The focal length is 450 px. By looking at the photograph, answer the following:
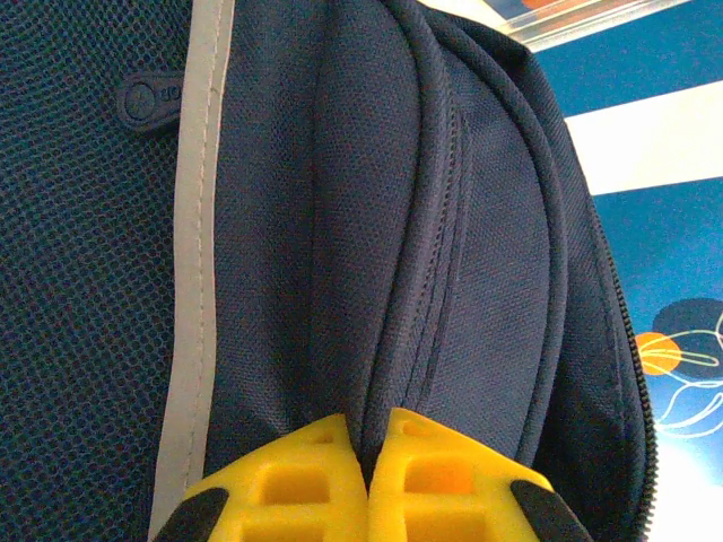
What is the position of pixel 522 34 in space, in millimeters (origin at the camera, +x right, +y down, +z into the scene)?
(215, -316, 590)

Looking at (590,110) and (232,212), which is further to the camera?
(590,110)

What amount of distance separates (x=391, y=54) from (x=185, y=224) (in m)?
0.054

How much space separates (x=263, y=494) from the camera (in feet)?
0.213

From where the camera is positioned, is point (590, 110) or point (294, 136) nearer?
point (294, 136)

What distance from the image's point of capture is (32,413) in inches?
3.59

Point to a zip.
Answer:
(645, 401)

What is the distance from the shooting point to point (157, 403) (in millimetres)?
93

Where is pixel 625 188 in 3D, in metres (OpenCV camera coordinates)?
(0.351, -0.110, 0.587)

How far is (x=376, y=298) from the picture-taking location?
81 millimetres

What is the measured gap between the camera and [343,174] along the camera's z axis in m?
0.083

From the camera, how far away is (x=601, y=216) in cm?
60.9

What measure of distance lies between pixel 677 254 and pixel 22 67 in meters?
0.681

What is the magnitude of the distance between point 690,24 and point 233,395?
670mm

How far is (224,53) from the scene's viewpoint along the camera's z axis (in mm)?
93

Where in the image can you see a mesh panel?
[79, 339]

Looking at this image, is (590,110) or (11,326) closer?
(11,326)

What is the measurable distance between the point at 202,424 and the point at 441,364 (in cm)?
5.1

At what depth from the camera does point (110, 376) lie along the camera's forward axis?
94mm
